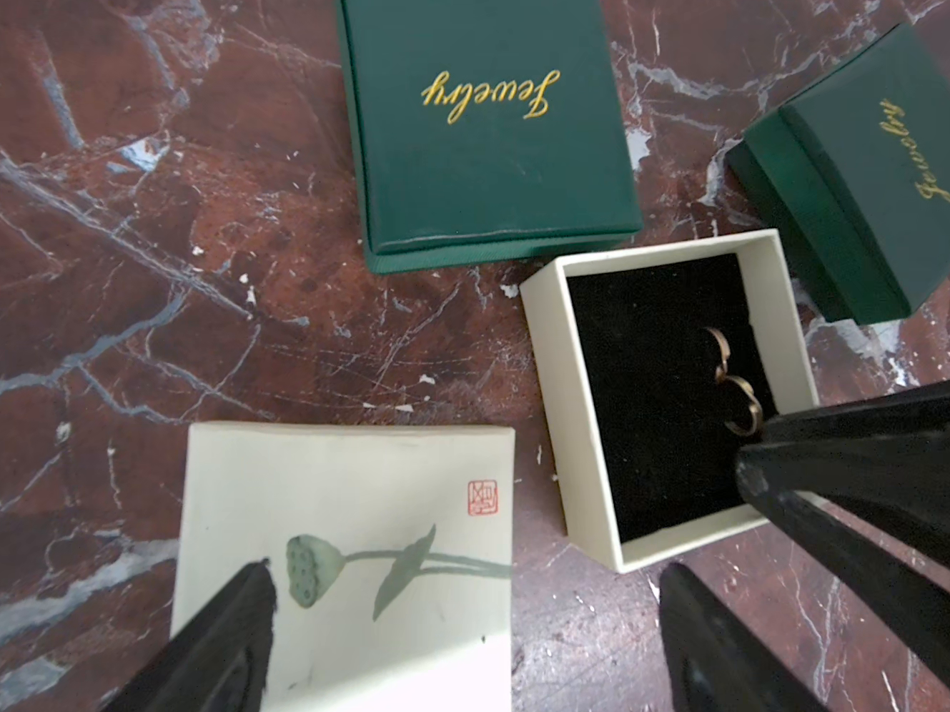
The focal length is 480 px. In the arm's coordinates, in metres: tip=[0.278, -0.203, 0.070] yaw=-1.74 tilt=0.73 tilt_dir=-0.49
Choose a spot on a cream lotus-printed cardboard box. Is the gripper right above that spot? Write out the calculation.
Cream lotus-printed cardboard box: at (376, 512)
Spot straight below the gripper: (433, 548)
Offset right in the picture ≈ -0.016 m
Offset up in the picture ≈ 0.009 m
Picture right, in the arm's axes = (cos(yaw), sin(yaw)) = (cos(-1.74), sin(-1.74)) = (-0.168, -0.986)
Picture up, in the arm's axes = (-sin(yaw), cos(yaw)) = (0.986, -0.168)
Move = offset right × picture right + offset up × picture up = -0.016 × (-0.168, -0.986) + 0.009 × (0.986, -0.168) = (0.012, 0.014) m
New position = tip + move = (0.278, -0.203) + (0.012, 0.014) = (0.290, -0.189) m
Distance to move = √(0.012² + 0.014²) = 0.018 m
Lined up (within 0.02 m)? 0.018 < 0.02, so yes
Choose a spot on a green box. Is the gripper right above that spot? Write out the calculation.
Green box: at (867, 167)
Spot straight below the gripper: (433, 548)
Offset right in the picture ≈ 0.155 m
Offset up in the picture ≈ 0.116 m
Picture right, in the arm's axes = (cos(yaw), sin(yaw)) = (cos(-1.74), sin(-1.74)) = (-0.168, -0.986)
Picture up, in the arm's axes = (-sin(yaw), cos(yaw)) = (0.986, -0.168)
Move = offset right × picture right + offset up × picture up = 0.155 × (-0.168, -0.986) + 0.116 × (0.986, -0.168) = (0.088, -0.172) m
New position = tip + move = (0.278, -0.203) + (0.088, -0.172) = (0.366, -0.375) m
Distance to move = √(0.088² + (-0.172)²) = 0.193 m
Lined up (within 0.02 m)? 0.193 ≥ 0.02, so no
